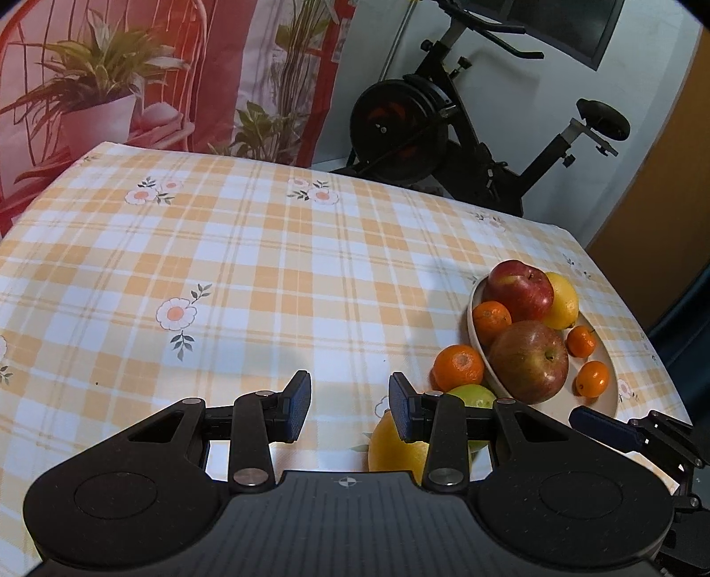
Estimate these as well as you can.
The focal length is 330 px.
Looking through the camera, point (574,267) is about 46.0 cm away.
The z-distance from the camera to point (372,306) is 27.7 cm.
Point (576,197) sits 110.1 cm from the camera.
